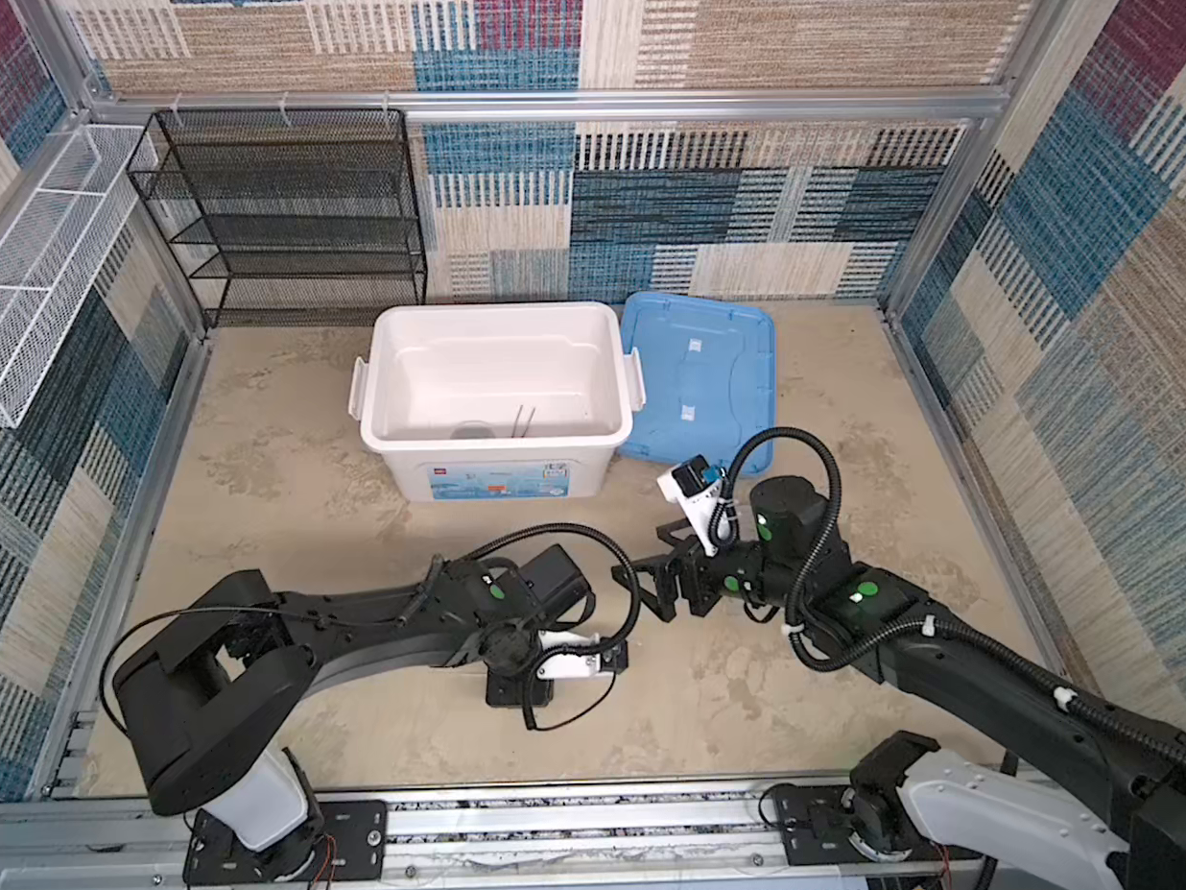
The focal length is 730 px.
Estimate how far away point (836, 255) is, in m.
1.223
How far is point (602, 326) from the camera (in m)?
0.985
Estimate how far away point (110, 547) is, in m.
0.999
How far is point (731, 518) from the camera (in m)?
0.719
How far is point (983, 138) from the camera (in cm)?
101.4
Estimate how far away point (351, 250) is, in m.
1.177
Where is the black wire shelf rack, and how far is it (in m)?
(264, 212), 1.117 m
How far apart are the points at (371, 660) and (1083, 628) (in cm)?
86.3
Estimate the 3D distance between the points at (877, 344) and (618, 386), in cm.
55.9
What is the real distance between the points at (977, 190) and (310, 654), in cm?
110.5
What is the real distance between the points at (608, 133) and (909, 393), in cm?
61.3
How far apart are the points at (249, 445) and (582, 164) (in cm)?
64.4
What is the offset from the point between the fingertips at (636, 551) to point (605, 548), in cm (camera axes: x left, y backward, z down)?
4.5, 9.2, -2.4
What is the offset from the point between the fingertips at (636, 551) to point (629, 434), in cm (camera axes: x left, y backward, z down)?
-0.2, -6.1, -12.5
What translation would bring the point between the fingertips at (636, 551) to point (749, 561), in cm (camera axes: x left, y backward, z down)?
-9.1, 10.8, -1.6
